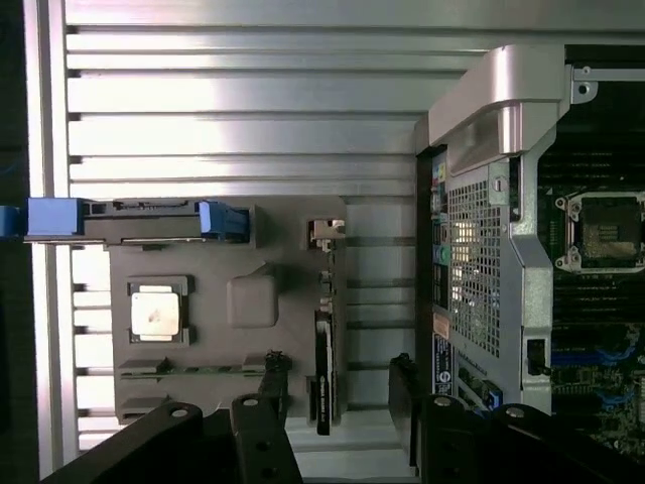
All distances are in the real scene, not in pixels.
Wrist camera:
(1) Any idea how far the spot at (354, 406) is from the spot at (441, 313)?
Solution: 0.129 m
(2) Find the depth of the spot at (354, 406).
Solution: 0.384 m
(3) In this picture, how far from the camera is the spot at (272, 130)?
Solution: 0.374 m
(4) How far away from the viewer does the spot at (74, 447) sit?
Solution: 0.377 m
